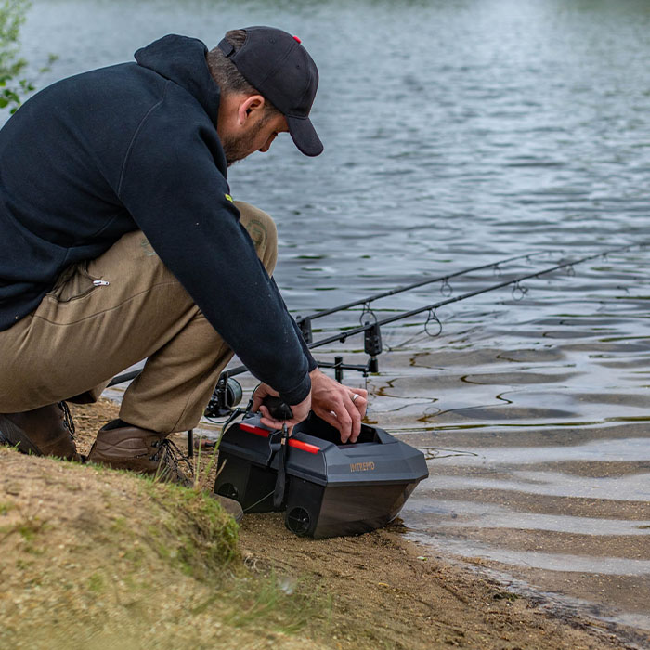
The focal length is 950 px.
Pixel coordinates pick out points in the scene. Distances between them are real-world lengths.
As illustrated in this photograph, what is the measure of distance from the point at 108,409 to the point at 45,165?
2.02 meters

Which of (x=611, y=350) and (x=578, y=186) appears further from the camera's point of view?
(x=578, y=186)

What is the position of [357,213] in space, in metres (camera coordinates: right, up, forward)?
(0.35, 1.23, 10.44)

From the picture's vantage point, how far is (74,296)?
8.13ft

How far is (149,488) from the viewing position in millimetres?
2143

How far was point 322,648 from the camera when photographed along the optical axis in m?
1.90

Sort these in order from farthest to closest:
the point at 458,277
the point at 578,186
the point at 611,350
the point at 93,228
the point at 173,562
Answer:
the point at 578,186, the point at 458,277, the point at 611,350, the point at 93,228, the point at 173,562

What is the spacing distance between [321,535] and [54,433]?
83 cm

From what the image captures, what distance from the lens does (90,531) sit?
1875 millimetres

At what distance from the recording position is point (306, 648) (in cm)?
184

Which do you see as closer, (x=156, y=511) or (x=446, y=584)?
(x=156, y=511)

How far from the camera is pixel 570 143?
15.2m

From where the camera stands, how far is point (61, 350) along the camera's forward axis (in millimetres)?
2484

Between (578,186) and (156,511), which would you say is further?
(578,186)

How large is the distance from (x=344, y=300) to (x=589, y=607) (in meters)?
4.40

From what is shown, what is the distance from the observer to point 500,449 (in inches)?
154

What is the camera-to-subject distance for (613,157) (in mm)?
13891

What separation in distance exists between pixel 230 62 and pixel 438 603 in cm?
153

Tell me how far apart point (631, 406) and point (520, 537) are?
1604 millimetres

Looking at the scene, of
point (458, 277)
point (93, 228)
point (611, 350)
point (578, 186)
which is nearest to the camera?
point (93, 228)

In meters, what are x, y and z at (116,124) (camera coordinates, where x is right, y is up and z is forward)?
(-0.50, 0.48, 2.29)

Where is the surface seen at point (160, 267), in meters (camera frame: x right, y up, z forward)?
(-0.43, 0.15, 2.46)

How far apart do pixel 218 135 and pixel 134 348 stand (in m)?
0.62
